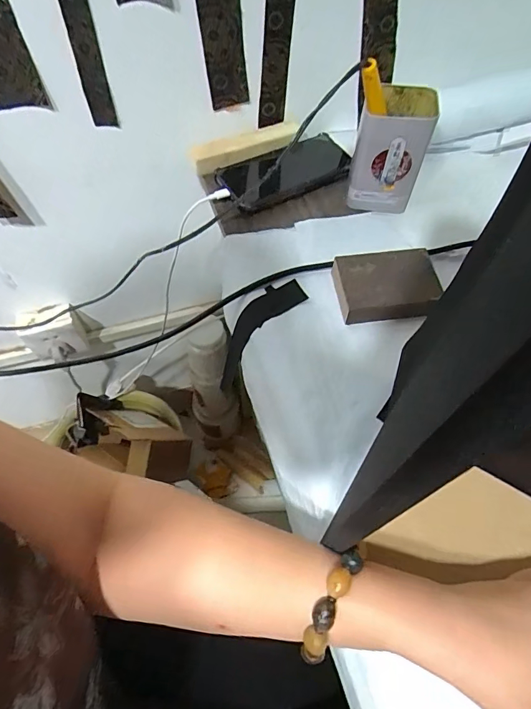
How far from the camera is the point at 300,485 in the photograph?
0.368 meters

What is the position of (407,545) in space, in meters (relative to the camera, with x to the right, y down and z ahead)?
(0.105, 0.141, 0.318)

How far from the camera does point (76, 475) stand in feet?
0.901

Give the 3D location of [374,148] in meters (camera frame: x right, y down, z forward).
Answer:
(0.113, -0.212, 0.442)

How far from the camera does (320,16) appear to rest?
0.475m

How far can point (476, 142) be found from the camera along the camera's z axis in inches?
22.94

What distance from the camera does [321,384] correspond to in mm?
397

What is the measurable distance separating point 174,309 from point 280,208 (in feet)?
1.024

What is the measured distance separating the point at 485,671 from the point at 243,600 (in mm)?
133

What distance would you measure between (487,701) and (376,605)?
7.0 centimetres

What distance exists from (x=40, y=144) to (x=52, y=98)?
0.058 meters

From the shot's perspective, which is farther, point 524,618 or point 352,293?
point 352,293

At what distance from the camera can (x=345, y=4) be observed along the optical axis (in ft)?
1.359

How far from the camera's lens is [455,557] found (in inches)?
12.36

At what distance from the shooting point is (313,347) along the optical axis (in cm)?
41.6

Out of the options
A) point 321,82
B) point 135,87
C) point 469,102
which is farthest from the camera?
point 321,82

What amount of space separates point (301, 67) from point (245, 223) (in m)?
0.326

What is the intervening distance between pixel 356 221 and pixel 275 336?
19.0 centimetres

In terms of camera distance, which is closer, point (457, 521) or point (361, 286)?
point (457, 521)

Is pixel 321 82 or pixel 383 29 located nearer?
pixel 383 29

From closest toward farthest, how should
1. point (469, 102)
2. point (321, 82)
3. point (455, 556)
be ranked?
point (455, 556), point (469, 102), point (321, 82)

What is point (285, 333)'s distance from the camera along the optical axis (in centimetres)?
42.9

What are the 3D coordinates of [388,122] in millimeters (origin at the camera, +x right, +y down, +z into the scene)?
(119, -225, 415)
